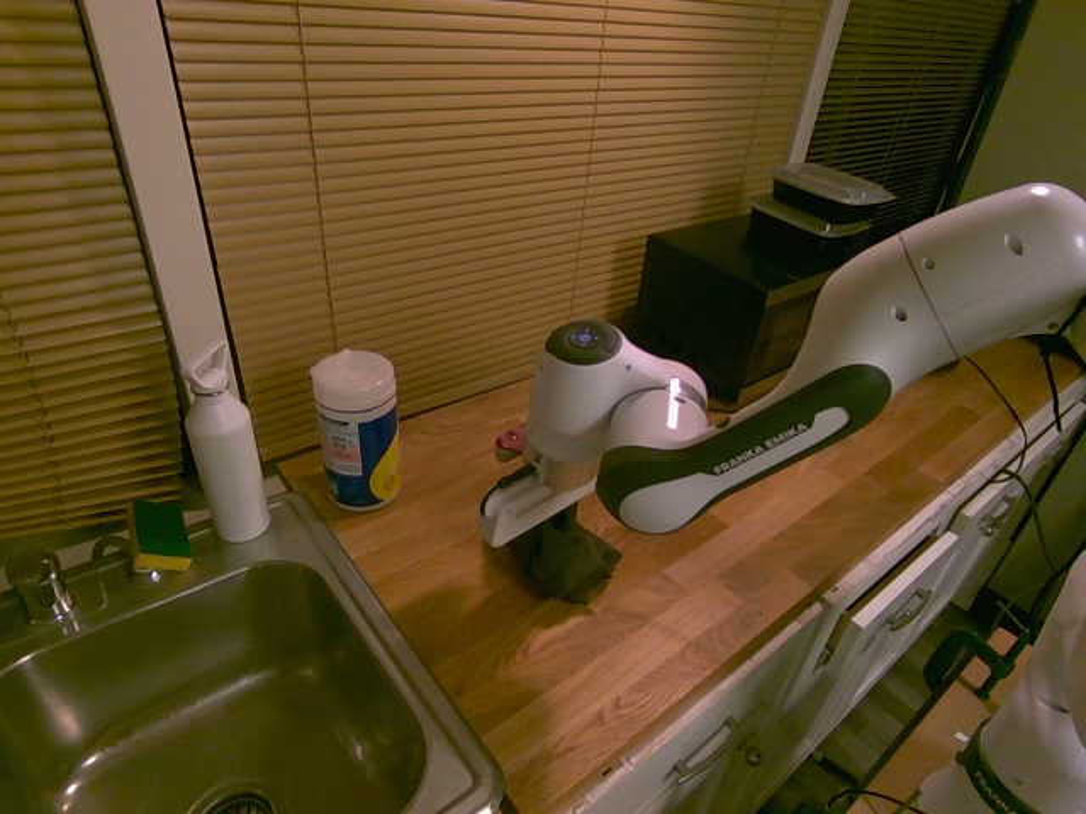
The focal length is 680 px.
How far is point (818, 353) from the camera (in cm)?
52.5
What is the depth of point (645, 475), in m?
0.575
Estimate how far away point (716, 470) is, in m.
0.560
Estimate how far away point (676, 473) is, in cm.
56.7
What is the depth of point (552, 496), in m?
0.760
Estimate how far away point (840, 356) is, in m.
0.513
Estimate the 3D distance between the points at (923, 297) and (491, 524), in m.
0.459
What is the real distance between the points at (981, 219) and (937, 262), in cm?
4.0
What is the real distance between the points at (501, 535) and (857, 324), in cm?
41.5
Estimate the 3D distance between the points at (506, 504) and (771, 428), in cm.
29.3
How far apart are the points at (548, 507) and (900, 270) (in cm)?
42.9
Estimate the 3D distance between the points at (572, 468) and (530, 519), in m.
0.098
